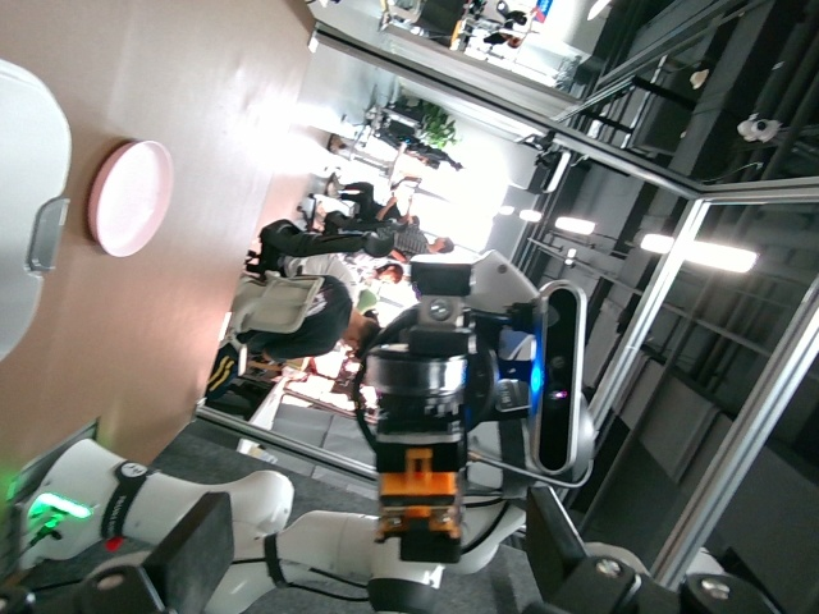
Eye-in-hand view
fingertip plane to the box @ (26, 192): 216mm
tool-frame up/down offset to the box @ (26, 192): up 134mm
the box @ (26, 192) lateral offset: left 281mm
